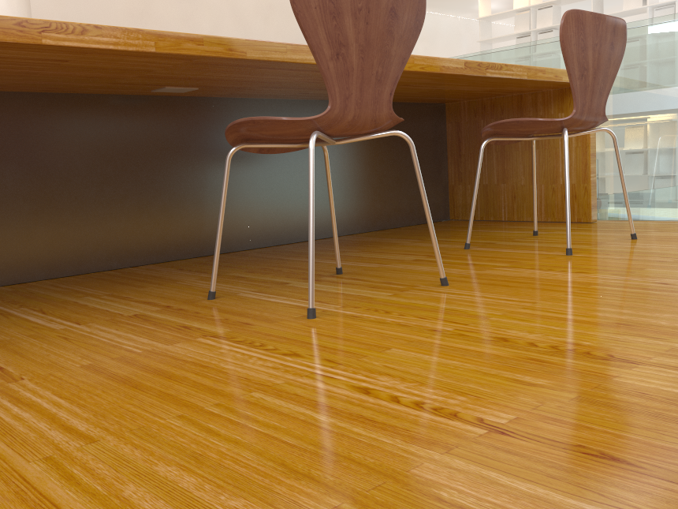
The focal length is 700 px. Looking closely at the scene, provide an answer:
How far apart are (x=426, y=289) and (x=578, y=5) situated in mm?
11667

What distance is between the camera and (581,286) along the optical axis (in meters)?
1.52

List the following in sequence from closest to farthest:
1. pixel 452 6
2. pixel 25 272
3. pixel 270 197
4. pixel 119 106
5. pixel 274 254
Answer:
pixel 25 272, pixel 119 106, pixel 274 254, pixel 270 197, pixel 452 6

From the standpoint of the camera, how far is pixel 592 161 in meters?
2.85

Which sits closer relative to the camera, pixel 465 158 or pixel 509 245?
pixel 509 245

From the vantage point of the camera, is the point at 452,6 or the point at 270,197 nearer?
the point at 270,197

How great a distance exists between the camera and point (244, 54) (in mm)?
1676

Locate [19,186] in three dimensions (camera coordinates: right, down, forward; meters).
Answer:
(-0.94, -0.20, 2.03)

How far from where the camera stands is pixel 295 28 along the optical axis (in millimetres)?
9709

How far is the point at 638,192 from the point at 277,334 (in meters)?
2.12

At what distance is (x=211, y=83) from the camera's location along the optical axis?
2086mm

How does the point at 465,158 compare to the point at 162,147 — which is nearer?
the point at 162,147

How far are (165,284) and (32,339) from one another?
59 cm

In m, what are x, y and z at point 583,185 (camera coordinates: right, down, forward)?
(1.00, -0.28, 2.88)

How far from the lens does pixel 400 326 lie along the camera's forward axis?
1250mm

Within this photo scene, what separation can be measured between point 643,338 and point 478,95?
6.98 feet

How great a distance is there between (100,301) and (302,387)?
2.98 feet

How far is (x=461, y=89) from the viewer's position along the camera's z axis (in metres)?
2.72

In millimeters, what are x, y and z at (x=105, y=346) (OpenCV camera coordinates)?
(-410, 161, 1224)

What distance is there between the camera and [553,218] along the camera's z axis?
118 inches

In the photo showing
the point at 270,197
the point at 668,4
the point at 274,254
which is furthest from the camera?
the point at 668,4

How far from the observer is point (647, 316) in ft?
4.02

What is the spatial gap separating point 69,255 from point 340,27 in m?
1.22
